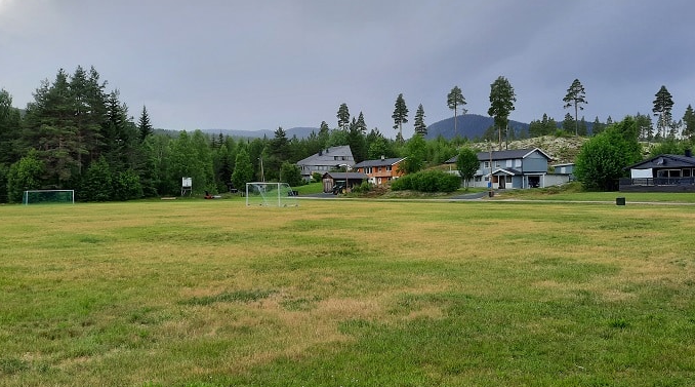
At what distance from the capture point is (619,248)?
14.6 metres

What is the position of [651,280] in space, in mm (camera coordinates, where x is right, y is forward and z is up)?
(6355, 9866, -1822)

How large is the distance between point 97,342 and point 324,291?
4.23 metres

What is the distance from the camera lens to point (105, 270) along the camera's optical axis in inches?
472

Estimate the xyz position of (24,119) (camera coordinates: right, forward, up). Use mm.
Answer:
(-54078, 79160, 12342)

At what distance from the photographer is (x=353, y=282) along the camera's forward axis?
10237 mm

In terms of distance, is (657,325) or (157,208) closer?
(657,325)

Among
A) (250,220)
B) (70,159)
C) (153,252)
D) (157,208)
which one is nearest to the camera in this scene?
(153,252)

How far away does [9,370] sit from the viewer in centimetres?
543

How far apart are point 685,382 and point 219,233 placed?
18.4 metres

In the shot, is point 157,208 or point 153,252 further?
point 157,208

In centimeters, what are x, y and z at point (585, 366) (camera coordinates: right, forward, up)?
(266, 529, -194)

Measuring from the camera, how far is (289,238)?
18.8 meters

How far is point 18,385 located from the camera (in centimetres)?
496

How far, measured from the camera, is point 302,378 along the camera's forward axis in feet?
16.6

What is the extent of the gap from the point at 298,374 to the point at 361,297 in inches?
149

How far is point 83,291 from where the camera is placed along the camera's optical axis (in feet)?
31.6

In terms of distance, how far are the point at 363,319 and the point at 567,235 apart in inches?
543

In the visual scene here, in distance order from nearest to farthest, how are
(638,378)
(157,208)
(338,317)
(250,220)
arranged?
(638,378) < (338,317) < (250,220) < (157,208)

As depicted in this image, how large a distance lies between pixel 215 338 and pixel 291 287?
339cm

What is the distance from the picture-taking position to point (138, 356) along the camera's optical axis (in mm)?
5822

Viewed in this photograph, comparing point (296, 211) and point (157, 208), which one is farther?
point (157, 208)

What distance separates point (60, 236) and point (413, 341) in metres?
18.6
